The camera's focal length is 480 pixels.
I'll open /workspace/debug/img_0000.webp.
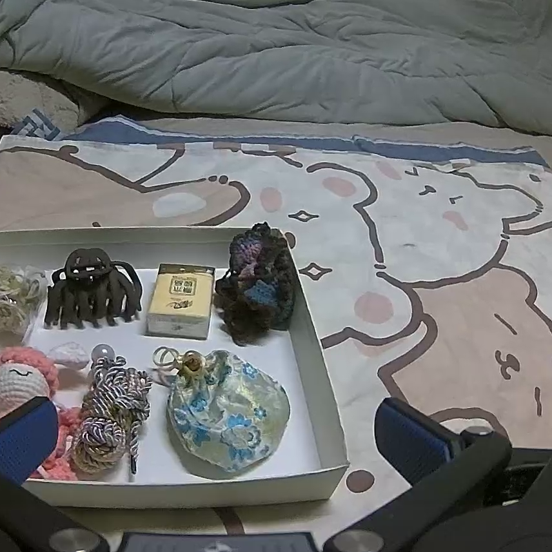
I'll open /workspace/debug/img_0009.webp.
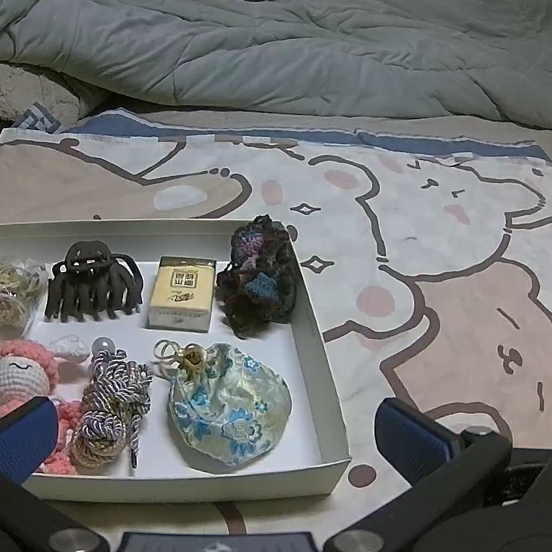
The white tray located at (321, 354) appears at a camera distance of 36.0 centimetres.
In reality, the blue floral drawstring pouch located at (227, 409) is 9.8 centimetres wide.
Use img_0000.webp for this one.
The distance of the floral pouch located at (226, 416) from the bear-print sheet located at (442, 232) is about 41.0 centimetres.
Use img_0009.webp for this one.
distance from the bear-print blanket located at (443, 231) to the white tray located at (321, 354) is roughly 31.2 centimetres
